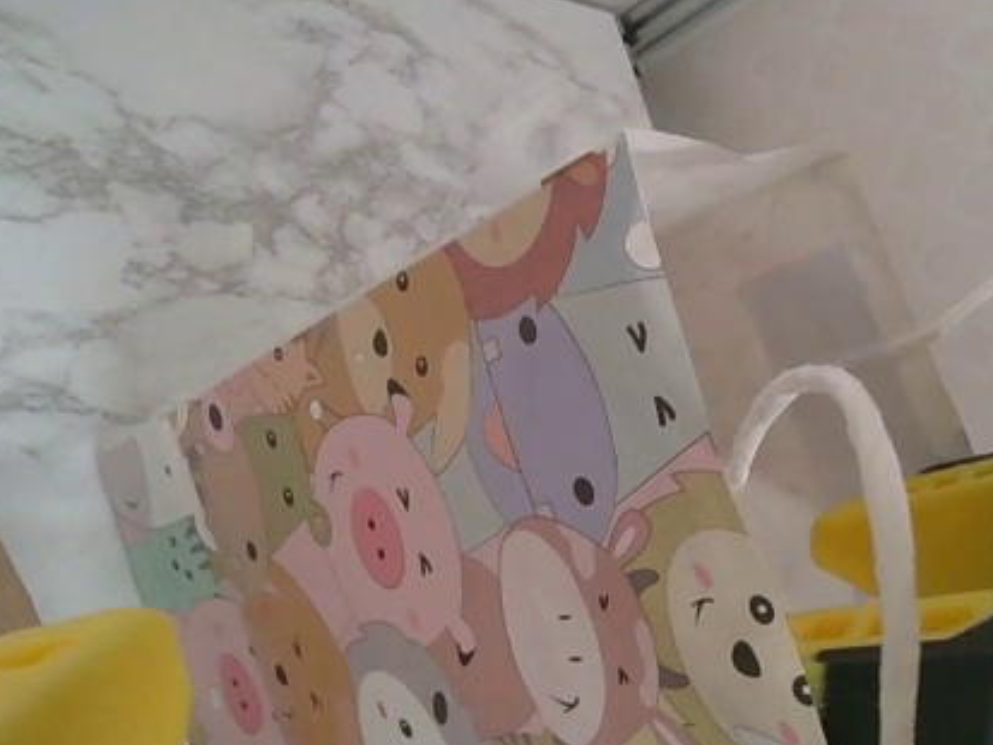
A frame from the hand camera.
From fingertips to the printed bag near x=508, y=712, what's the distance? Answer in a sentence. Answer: The printed bag sits 145 mm from the gripper's fingertips.
